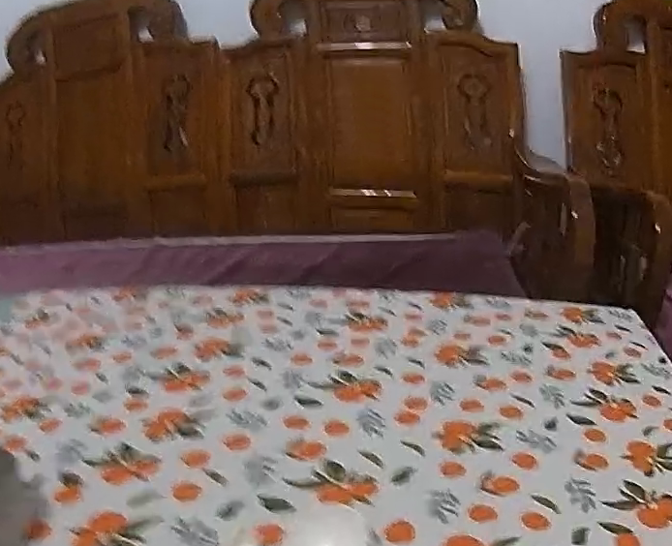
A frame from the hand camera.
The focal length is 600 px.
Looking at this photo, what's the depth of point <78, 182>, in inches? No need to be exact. I'd estimate 58 inches.
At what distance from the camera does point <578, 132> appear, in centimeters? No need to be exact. 130 centimeters from the camera.
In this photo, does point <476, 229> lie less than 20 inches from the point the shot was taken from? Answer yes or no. no
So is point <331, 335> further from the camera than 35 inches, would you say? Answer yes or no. no
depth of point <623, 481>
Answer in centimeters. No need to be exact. Roughly 41 centimeters.
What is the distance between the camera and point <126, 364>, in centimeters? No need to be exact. Looks like 59 centimeters.
